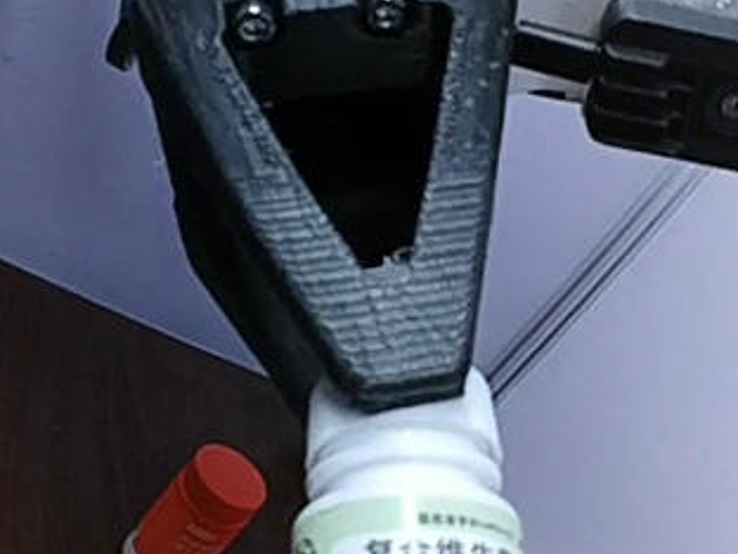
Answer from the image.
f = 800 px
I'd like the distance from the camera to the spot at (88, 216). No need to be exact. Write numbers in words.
Seven hundred thirty-two millimetres.

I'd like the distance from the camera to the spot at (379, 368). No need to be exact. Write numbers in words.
Ninety-seven millimetres.

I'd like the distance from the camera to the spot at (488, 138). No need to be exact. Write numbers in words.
One hundred thirteen millimetres.

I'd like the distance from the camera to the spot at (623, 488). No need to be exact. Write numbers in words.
Eight hundred twelve millimetres.

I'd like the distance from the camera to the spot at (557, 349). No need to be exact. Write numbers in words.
Nine hundred seventy-one millimetres.

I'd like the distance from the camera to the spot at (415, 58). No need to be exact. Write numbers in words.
One hundred twenty-nine millimetres.

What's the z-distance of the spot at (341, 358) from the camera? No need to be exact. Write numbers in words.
Ninety-seven millimetres.

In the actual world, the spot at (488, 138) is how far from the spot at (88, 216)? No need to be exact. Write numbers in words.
Six hundred eighty-two millimetres.

